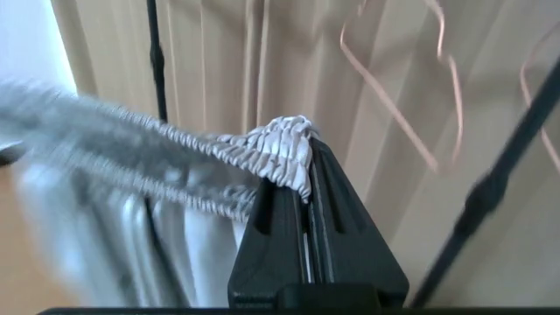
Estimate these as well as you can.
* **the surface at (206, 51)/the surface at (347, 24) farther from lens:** the surface at (206, 51)
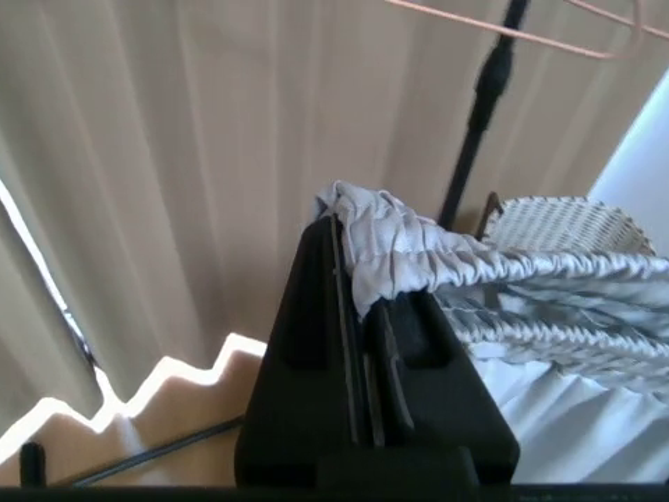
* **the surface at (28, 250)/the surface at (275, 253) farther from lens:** the surface at (275, 253)
